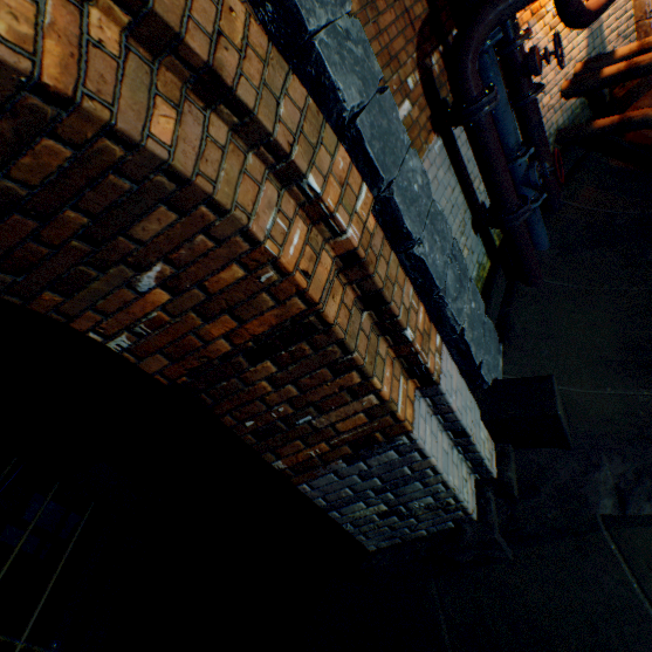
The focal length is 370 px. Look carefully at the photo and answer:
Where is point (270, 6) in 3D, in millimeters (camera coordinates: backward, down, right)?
(-1592, -1374, -238)

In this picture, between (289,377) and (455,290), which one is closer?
(289,377)

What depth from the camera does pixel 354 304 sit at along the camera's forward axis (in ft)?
6.18

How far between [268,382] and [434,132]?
2.66 m

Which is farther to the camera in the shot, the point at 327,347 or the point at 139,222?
the point at 327,347

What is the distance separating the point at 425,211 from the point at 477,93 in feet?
4.14

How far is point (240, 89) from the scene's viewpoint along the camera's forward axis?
118cm

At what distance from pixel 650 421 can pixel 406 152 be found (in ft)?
8.33

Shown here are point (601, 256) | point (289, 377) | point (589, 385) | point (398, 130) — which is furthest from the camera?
point (601, 256)

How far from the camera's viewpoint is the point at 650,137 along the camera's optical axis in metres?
4.84

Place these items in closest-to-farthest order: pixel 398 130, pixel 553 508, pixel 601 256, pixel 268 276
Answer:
pixel 268 276 < pixel 398 130 < pixel 553 508 < pixel 601 256

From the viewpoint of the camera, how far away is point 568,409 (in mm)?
2995

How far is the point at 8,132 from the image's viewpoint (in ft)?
2.75

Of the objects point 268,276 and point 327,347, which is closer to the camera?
point 268,276

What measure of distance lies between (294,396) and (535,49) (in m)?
3.95

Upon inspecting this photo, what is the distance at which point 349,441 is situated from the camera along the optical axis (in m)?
2.13

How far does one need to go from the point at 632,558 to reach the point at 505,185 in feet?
9.29

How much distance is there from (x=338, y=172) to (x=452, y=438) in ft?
6.13

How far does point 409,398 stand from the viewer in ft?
7.14

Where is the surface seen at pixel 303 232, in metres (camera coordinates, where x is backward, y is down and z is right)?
(-1.55, -0.39, -0.09)

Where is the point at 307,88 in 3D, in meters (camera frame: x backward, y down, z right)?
(-1.78, -1.14, -0.09)

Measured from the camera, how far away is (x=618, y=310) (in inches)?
137

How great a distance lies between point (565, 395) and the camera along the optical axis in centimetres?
309
